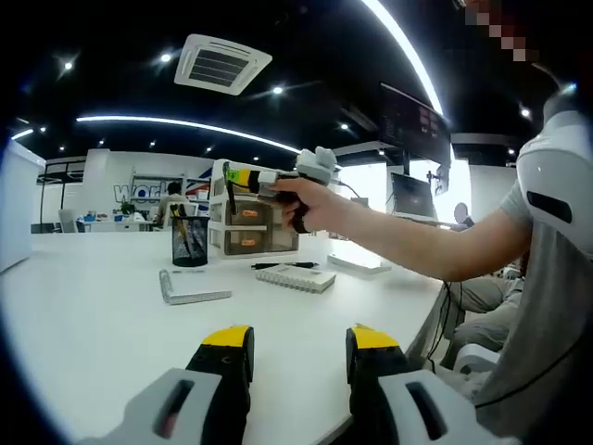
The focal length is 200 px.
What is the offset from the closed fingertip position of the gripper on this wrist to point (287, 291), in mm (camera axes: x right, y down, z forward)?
(-16, 31, 144)

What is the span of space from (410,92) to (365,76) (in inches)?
30.22

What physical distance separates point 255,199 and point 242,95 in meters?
3.144

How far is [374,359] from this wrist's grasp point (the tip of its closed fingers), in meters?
0.065

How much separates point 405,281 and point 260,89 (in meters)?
3.298

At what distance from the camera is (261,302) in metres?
0.224

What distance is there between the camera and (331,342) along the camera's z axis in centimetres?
15.0

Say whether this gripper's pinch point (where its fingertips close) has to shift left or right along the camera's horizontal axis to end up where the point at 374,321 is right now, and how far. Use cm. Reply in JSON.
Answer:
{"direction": "right", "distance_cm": 8.3}

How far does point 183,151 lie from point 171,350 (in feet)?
19.239

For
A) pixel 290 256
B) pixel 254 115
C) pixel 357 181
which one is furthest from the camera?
pixel 357 181

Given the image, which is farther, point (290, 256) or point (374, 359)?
point (290, 256)

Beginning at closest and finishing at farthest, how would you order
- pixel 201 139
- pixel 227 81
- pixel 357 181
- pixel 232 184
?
pixel 232 184
pixel 227 81
pixel 201 139
pixel 357 181

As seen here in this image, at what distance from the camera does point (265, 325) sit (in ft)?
0.565

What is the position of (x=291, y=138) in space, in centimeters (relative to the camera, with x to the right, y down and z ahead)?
(-22.0, -226.9, 427.1)

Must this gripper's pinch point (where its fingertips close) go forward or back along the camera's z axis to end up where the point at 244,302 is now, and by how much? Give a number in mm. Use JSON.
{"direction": "forward", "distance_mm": 95}

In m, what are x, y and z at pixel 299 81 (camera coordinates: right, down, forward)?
(-0.013, -2.278, 2.264)

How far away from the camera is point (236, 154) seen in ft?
17.370

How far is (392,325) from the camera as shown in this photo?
17.2 cm

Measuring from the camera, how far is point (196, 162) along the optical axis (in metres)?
4.881

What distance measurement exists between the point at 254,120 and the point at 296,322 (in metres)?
4.125

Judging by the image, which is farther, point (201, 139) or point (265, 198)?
point (201, 139)

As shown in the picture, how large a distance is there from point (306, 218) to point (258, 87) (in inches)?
123.47

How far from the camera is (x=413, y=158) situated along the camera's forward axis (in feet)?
12.614

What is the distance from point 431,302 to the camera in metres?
0.221

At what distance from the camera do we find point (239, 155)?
535.4 cm

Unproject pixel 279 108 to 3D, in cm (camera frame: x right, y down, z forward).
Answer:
(-38.7, -229.0, 301.6)

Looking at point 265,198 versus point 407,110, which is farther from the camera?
point 407,110
